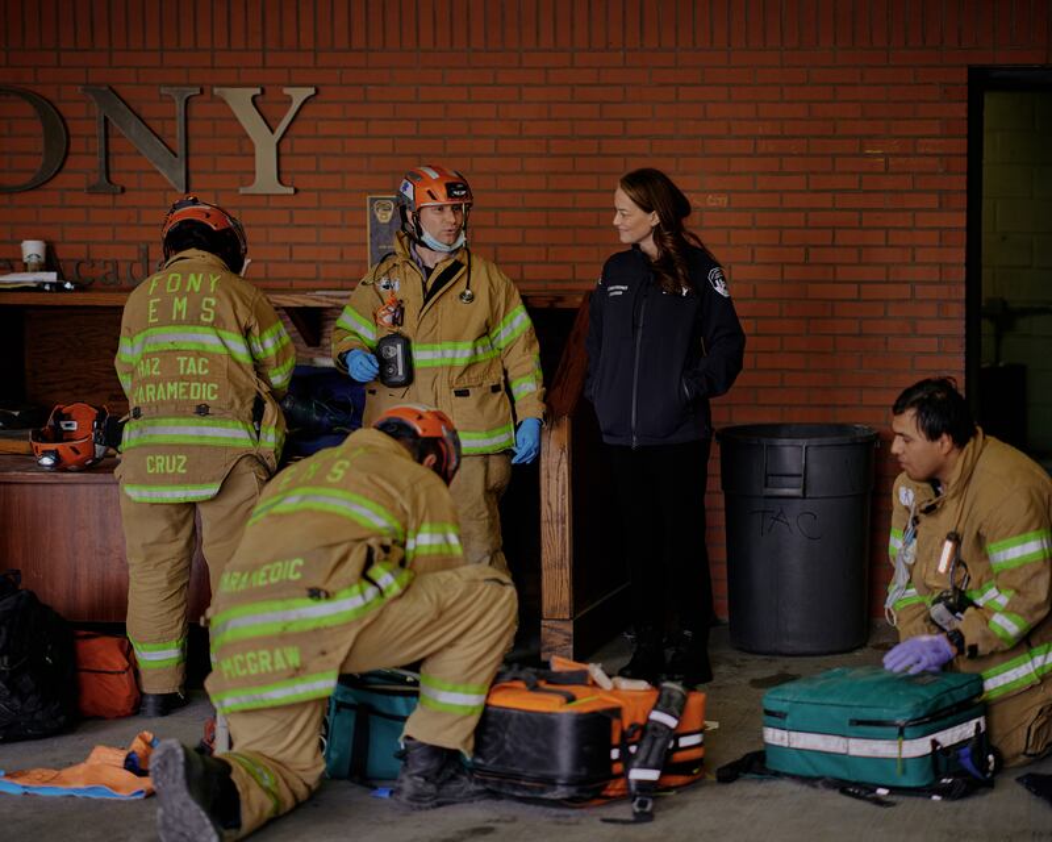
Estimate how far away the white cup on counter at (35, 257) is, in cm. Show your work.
Opposite edges: (33, 239), (33, 271)
Real size ≈ 15.0 cm
Apparent size = 271 - 239 = 32 px
Focal length ≈ 1490 px
Distance from the camera = focal length × real size / apparent size = 1490 × 15.0 / 32 = 698.4 cm
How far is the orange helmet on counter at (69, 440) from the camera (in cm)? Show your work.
Opposite edges: (30, 445), (108, 445)
Real size ≈ 31.9 cm
Apparent size = 108 - 30 = 78 px
Distance from the camera = focal length × real size / apparent size = 1490 × 31.9 / 78 = 609.4 cm
